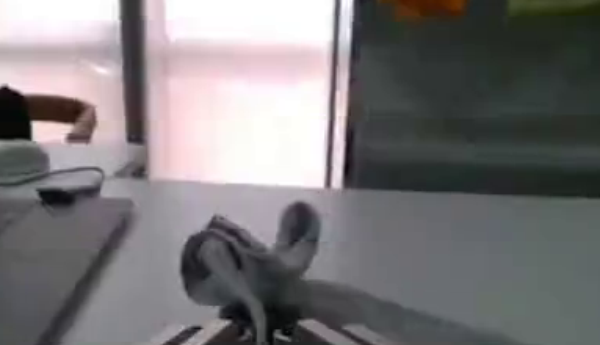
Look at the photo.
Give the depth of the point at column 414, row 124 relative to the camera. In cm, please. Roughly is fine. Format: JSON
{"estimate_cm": 141}

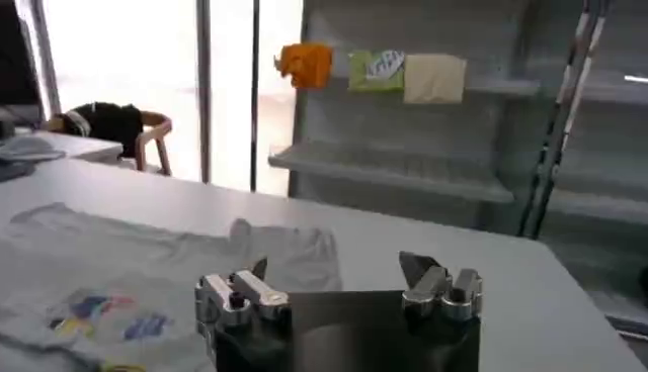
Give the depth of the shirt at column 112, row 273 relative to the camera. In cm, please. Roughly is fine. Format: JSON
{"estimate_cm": 44}

